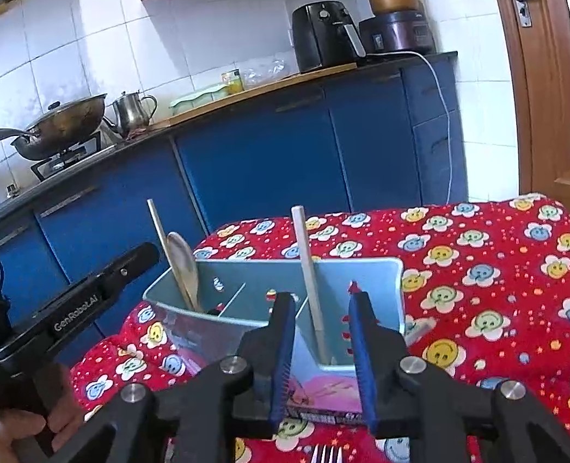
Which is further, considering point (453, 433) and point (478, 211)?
point (478, 211)

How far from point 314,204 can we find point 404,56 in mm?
734

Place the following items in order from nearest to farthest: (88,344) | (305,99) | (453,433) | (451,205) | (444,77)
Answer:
(453,433), (451,205), (88,344), (305,99), (444,77)

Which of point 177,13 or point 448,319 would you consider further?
point 177,13

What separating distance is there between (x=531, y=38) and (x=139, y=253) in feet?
4.729

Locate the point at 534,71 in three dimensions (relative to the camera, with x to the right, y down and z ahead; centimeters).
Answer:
(96.7, -63.1, 92.9)

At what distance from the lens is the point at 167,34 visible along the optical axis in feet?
3.537

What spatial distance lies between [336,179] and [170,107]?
67.9 cm

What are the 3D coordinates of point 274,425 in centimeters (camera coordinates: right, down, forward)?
(-0.3, 4.5, 6.8)

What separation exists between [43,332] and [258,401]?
5.03 inches

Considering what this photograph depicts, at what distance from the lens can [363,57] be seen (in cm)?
107.1

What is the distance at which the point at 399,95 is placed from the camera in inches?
43.18

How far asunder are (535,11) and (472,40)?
33.9 cm

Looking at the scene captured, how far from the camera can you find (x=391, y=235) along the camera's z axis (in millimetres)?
420

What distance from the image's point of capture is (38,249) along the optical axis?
62.2 cm

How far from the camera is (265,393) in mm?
75

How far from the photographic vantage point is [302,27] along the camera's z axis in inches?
44.10

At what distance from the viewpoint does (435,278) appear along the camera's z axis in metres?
0.318

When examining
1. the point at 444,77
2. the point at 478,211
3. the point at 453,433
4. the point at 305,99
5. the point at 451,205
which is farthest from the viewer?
the point at 444,77

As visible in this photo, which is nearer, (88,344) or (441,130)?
(88,344)

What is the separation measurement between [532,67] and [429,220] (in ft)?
3.667

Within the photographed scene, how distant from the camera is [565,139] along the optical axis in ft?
3.122

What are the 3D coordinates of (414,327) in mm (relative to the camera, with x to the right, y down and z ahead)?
(112, 86, 270)
